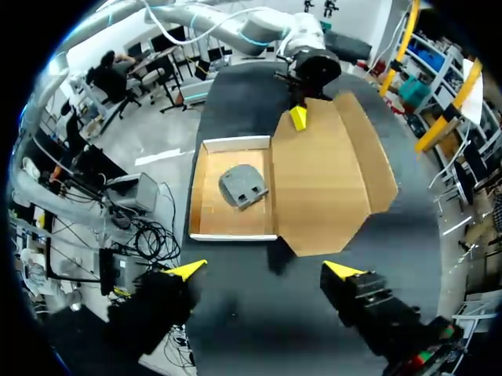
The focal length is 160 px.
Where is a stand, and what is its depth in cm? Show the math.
Position in the image: (242, 185)
Opposite edges: (224, 195), (261, 175)
Apparent span = sqrt((261 - 224)^2 + (195 - 175)^2) = 42 px
Real span ≈ 7.9 cm
Distance = focal length * real span / apparent span = 160 * 7.9 / 42 = 30.1 cm
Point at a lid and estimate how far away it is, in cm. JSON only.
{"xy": [329, 177], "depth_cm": 19.3}
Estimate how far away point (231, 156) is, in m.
0.344
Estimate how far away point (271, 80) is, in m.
0.463
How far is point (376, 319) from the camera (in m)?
0.039
